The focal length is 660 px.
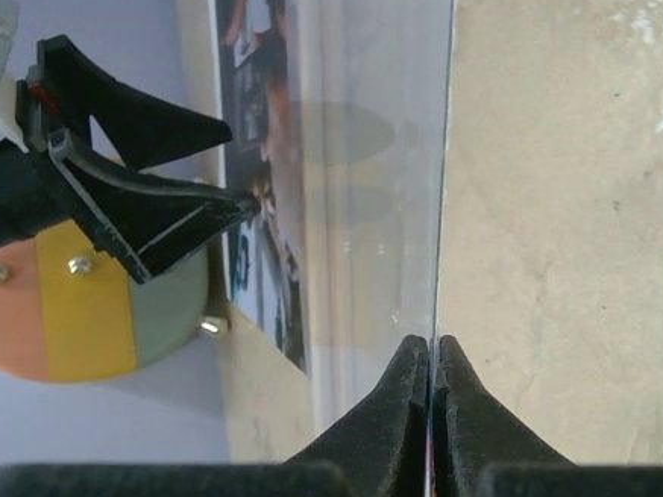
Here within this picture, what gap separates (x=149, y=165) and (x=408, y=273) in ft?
0.815

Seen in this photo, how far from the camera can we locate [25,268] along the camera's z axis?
2.231ft

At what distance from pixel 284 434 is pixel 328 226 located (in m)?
0.236

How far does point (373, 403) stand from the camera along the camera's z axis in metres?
0.100

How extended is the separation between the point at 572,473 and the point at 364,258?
1.077ft

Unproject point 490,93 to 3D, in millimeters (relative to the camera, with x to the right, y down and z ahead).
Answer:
(58, -56, 235)

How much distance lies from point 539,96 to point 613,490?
0.196 m

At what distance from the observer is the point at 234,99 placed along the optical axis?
0.601 m

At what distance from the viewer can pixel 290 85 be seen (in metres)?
0.450

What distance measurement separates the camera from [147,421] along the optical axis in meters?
0.840

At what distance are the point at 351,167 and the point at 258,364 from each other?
1.020 feet

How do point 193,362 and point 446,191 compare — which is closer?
point 446,191

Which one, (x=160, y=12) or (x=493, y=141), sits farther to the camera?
(x=160, y=12)

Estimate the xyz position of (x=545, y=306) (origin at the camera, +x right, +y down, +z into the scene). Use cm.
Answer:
(7.2, 2.0, 21.3)

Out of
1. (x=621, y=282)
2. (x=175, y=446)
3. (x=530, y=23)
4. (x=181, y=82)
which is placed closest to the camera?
(x=621, y=282)

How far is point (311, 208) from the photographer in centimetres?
42.5

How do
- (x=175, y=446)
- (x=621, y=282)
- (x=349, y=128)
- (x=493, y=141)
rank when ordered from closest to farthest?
(x=621, y=282) < (x=493, y=141) < (x=349, y=128) < (x=175, y=446)

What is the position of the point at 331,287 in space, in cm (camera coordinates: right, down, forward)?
(0.1, 2.4, 40.6)

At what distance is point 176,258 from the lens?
16.26 inches

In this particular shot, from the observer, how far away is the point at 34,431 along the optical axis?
0.804 meters

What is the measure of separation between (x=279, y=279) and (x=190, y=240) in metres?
0.111

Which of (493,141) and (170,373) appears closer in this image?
(493,141)

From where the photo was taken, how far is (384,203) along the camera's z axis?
1.094 feet
